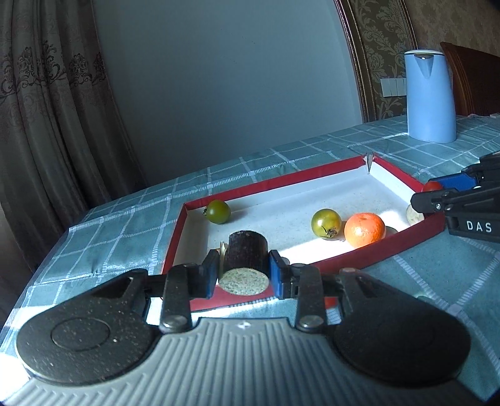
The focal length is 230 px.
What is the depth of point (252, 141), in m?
1.16
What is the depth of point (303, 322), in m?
0.06
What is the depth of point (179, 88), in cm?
105.9
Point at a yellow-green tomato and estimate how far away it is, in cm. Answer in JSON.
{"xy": [327, 221], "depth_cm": 24.0}
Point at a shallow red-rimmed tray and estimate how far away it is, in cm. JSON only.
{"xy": [347, 171], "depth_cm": 35.8}
